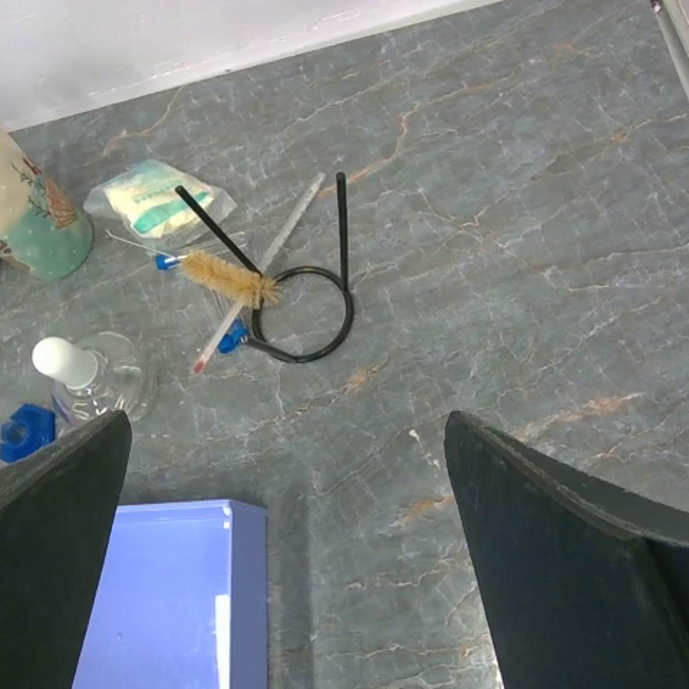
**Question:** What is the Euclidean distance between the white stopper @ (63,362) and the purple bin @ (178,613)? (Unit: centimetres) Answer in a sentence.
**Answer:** That's roughly 19.2 cm.

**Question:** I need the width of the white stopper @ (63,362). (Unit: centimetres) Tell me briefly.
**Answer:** About 2.7 cm, judging by the image.

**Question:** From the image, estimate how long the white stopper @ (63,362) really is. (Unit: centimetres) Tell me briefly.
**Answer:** 4.6 cm, roughly.

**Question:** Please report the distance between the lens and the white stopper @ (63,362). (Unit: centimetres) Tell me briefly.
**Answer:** Approximately 37.6 cm.

